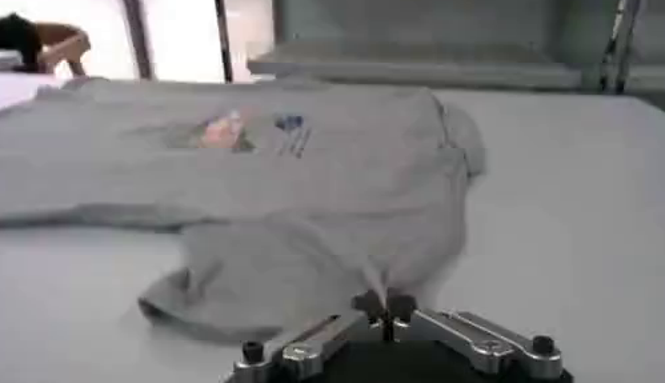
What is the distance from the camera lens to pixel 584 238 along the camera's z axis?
350 mm

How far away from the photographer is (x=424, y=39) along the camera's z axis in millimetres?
1496

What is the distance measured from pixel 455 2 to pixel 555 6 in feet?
1.043

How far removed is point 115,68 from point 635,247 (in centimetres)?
214.7

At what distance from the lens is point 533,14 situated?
1402 mm

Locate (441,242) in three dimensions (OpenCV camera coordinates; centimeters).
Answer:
(8.6, 4.0, 33.9)

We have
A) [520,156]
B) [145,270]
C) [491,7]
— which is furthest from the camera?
[491,7]

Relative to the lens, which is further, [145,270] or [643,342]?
[145,270]

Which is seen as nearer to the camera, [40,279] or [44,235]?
[40,279]

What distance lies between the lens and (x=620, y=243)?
0.341 m

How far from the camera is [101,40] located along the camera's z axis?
199.6cm

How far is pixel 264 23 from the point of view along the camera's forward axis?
177.2 cm

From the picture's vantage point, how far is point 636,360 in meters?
0.222

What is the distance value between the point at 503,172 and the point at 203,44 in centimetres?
166.8

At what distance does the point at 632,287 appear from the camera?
28.2 centimetres

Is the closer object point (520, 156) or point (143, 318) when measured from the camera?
point (143, 318)

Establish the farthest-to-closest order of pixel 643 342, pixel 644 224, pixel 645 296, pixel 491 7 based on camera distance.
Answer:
pixel 491 7 → pixel 644 224 → pixel 645 296 → pixel 643 342

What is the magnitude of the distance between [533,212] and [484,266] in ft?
0.380

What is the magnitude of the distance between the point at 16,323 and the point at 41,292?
0.109 feet

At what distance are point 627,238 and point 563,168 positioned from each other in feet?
0.525

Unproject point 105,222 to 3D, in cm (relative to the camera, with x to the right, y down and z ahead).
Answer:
(-19.4, 2.7, 39.7)

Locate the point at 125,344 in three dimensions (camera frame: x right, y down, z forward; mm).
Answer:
(-117, 87, 258)

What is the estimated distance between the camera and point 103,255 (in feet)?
1.169
